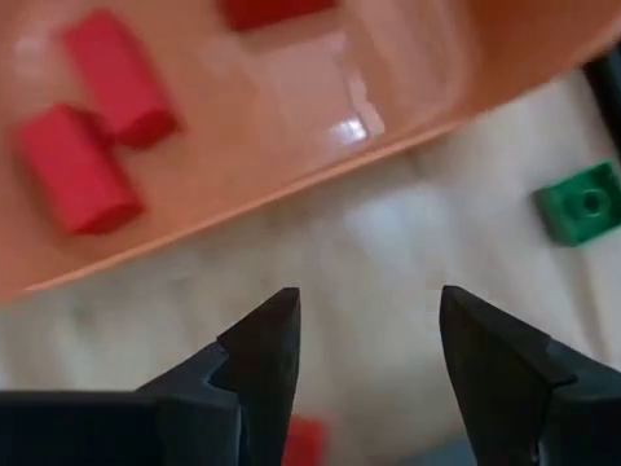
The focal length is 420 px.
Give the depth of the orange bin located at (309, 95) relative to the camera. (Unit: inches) About 8.7 inches.
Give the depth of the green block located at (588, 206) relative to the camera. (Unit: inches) About 8.0 inches.
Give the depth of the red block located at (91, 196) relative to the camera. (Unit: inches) About 7.9 inches.
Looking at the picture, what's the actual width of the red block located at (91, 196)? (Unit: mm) Probably around 36 millimetres.
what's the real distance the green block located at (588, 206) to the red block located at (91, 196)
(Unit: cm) Roughly 24.2 centimetres.
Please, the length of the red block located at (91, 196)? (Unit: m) 0.065 metres end to end.
